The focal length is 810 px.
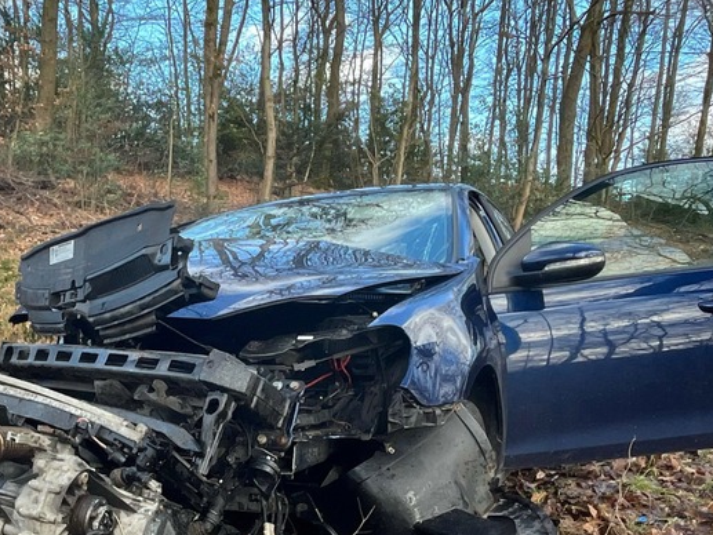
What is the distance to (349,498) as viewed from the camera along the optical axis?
123 inches

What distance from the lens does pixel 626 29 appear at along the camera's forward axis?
24.2 meters

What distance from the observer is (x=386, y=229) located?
409 cm

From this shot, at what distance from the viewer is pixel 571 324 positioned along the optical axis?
424 centimetres

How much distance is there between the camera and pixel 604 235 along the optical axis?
471 centimetres

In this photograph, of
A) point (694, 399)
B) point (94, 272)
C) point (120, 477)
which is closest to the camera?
point (120, 477)

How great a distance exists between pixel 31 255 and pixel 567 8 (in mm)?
22178

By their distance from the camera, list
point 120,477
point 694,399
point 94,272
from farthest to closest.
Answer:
point 694,399
point 94,272
point 120,477

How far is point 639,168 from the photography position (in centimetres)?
474

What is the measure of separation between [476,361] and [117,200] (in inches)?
617

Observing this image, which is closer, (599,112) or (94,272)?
(94,272)

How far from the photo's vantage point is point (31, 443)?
216 cm

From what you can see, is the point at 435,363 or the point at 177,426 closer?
the point at 177,426

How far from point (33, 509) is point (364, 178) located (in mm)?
22516

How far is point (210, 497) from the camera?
2417 mm

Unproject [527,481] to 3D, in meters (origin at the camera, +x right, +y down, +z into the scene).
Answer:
(0.98, 1.28, 4.86)

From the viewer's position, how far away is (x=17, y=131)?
18.1 metres

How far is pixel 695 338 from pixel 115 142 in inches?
724

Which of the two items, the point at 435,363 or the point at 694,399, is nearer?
the point at 435,363

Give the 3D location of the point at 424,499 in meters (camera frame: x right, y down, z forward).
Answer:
(0.24, 0.84, 2.89)

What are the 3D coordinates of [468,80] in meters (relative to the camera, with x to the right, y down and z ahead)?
(2.97, -5.19, 25.47)

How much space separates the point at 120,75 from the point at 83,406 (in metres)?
21.2

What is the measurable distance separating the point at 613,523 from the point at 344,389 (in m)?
2.06
